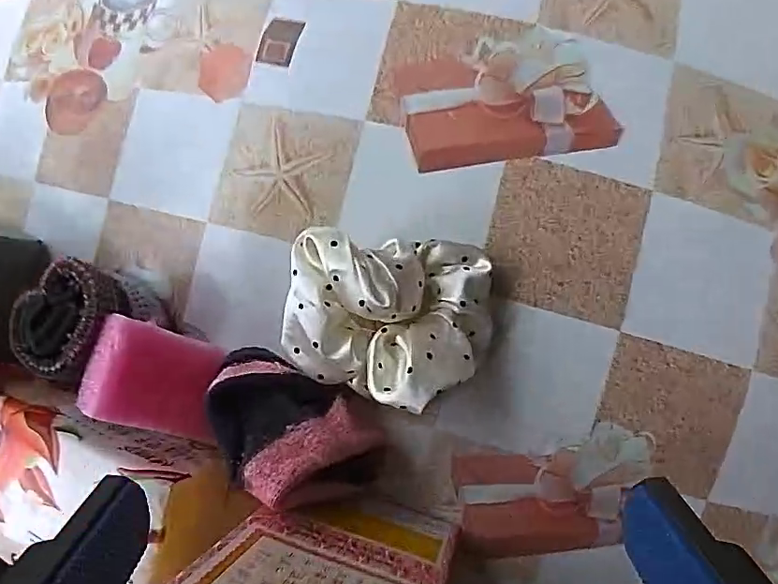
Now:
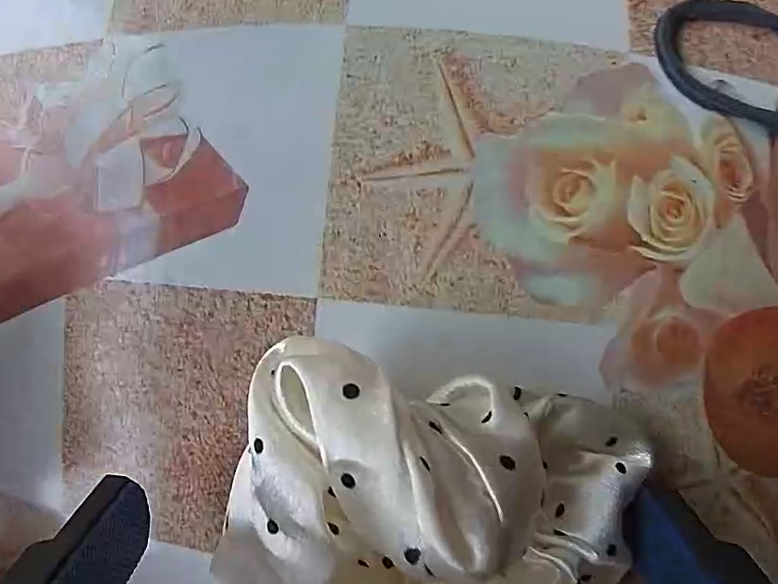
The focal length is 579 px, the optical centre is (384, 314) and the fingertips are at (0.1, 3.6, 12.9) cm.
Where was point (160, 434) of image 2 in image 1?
[556, 246]
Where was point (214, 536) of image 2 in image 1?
[579, 308]
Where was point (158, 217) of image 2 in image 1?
[572, 132]
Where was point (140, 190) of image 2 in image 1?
[563, 116]
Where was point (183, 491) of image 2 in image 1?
[564, 280]
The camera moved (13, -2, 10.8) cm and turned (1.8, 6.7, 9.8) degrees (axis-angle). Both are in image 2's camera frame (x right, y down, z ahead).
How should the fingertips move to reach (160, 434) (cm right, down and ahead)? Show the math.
Same point in image 1: (556, 246)
Lens distortion: too large to triangulate
Depth ≈ 13.5 cm
Right of the camera ≈ -5.6 cm
Down from the camera ≈ 3.0 cm
Offset = (right, down, depth) - fingertips = (-5.6, 3.0, 13.5) - (0.1, 3.6, 12.9) = (-5.7, -0.6, 0.6) cm
Between the fingers? no
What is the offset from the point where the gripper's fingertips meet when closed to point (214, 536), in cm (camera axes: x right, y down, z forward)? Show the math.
Same point in image 1: (579, 308)
Lens distortion: too large to triangulate
Depth ≈ 13.5 cm
Right of the camera ≈ -4.3 cm
Down from the camera ≈ 5.6 cm
Offset = (right, down, depth) - fingertips = (-4.3, 5.6, 13.5) - (0.1, 3.6, 12.9) = (-4.4, 2.0, 0.6) cm
Between the fingers? no
